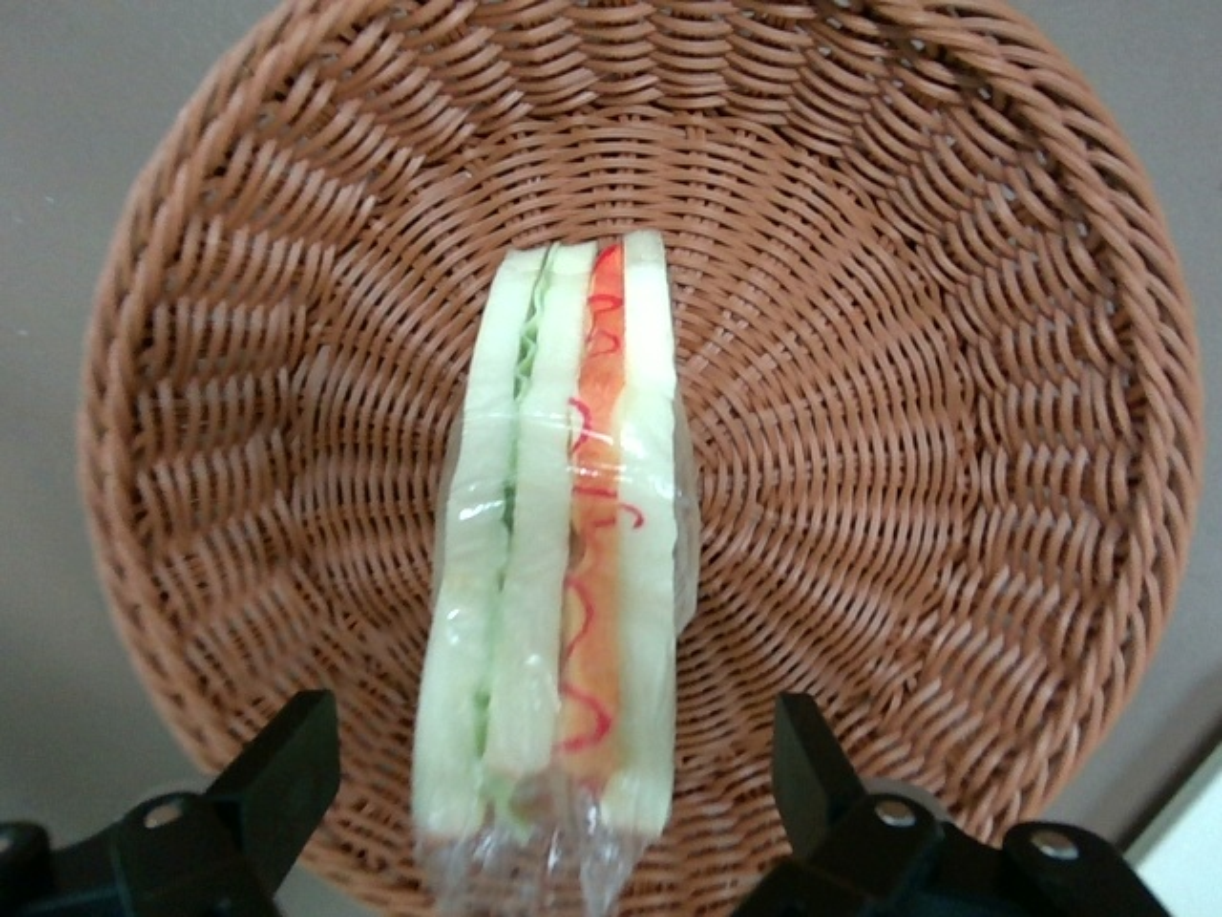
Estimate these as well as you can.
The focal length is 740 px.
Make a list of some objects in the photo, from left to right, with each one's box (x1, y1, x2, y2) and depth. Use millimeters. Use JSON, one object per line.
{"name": "brown wicker basket", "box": [82, 0, 1201, 915], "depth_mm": 228}
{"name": "wrapped sandwich", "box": [412, 231, 697, 913], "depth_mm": 144}

